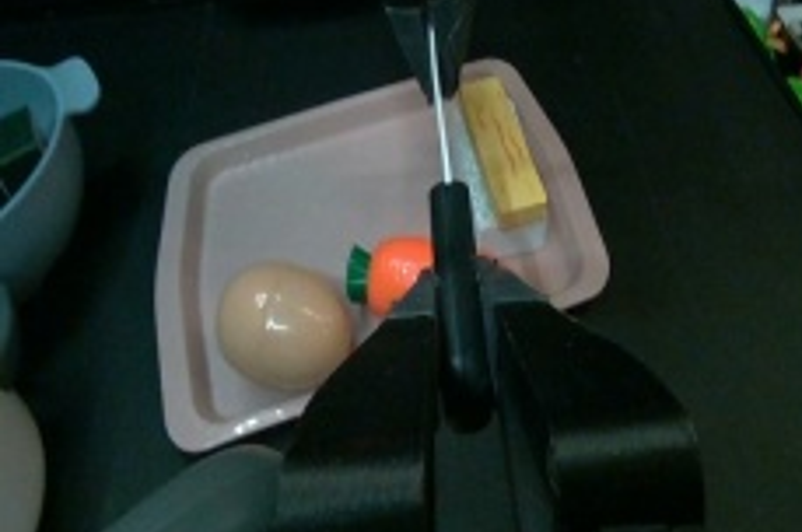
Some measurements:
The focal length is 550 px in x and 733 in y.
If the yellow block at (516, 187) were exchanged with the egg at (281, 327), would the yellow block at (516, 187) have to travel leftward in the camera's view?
yes

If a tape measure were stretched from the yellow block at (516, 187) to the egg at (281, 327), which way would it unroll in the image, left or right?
left

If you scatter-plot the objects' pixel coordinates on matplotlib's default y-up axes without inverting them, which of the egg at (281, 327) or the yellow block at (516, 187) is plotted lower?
the yellow block

